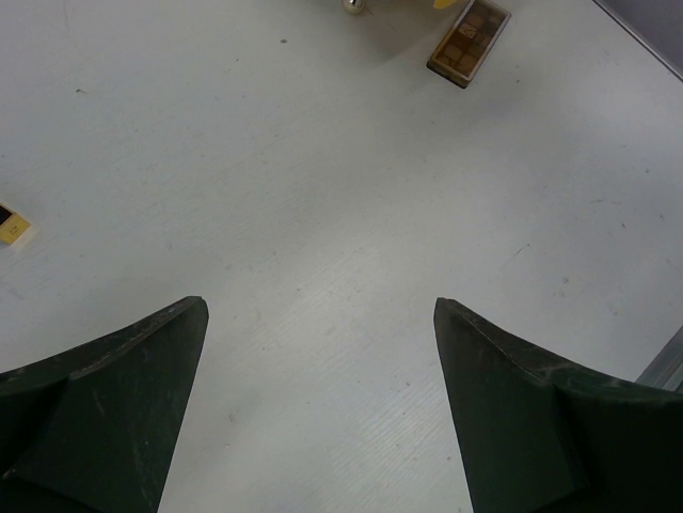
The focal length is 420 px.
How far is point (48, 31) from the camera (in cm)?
40.6
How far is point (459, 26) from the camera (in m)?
0.479
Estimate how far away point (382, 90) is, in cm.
44.3
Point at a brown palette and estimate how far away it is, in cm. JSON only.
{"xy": [459, 56], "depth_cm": 46.5}
